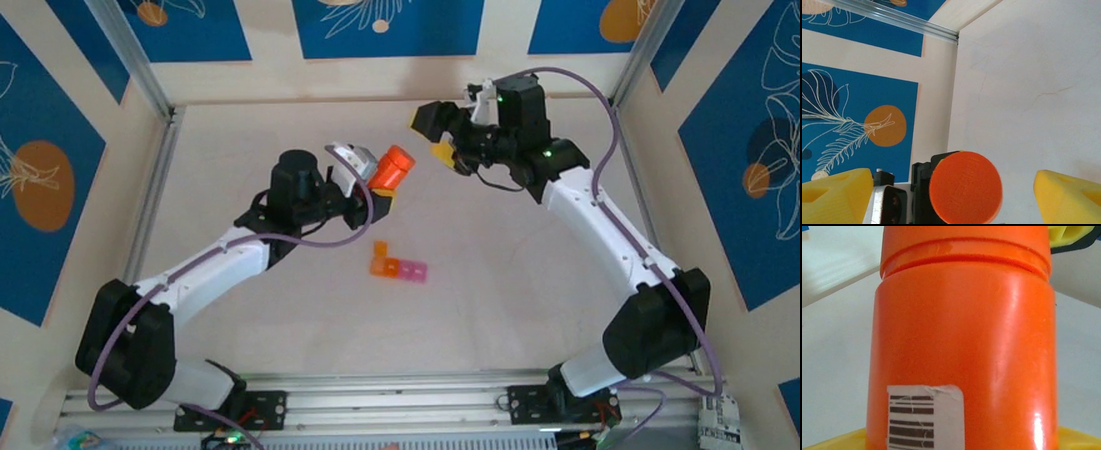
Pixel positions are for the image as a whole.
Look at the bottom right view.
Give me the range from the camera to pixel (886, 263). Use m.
0.067 m
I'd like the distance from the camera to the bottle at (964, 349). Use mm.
52 mm
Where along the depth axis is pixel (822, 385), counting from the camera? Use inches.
14.2 in
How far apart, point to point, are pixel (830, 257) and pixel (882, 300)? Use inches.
20.9 in
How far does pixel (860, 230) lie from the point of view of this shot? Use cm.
54.7 cm
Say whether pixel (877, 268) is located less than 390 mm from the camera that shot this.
no
